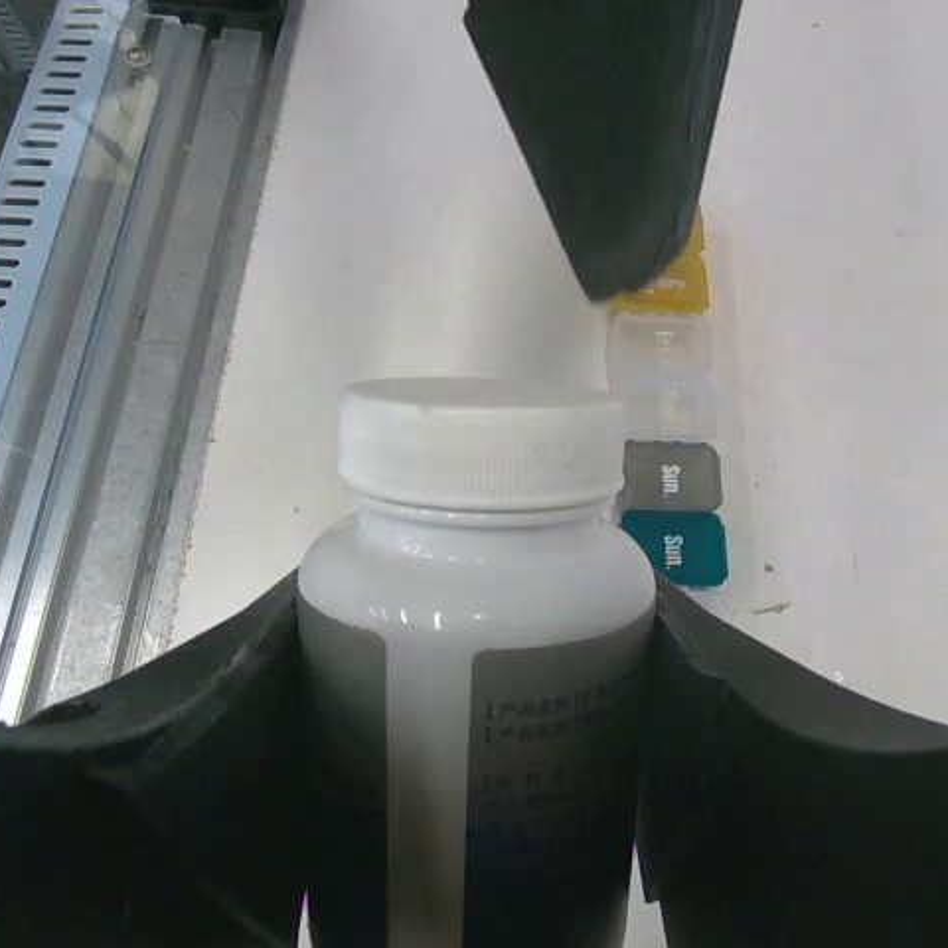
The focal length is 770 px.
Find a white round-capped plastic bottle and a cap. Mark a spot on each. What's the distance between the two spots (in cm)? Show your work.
White round-capped plastic bottle: at (476, 607), depth ≈ 9.0 cm
Cap: at (425, 443), depth ≈ 9.1 cm
Difference in the image plane ≈ 2.0 cm
Depth difference = 9.1 - 9.0 = 0.1 cm
Distance = √(difference in the image plane² + depth difference²) = √(2.0² + 0.1²) = 2.0 cm
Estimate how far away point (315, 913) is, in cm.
10.7
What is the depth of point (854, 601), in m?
0.30
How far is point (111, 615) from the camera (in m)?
0.29
